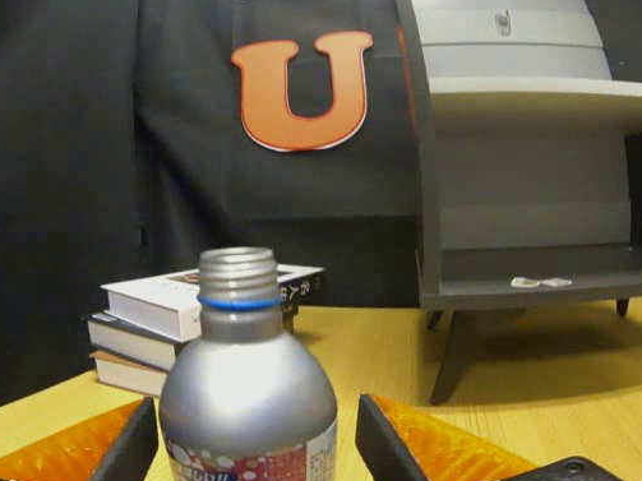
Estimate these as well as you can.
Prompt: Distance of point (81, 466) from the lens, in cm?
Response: I'd say 8.2 cm.

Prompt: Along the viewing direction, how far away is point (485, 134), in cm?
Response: The camera is 54.3 cm from point (485, 134).

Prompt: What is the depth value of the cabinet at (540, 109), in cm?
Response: 36.0 cm, roughly.

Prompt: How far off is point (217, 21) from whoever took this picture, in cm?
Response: Close to 80.5 cm.

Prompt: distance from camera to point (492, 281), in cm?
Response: Around 37.8 cm.

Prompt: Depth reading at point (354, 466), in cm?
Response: 28.3 cm.

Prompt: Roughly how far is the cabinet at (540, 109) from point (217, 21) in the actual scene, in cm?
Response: Approximately 77.3 cm.

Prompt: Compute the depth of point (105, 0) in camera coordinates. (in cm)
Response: Looks like 69.1 cm.

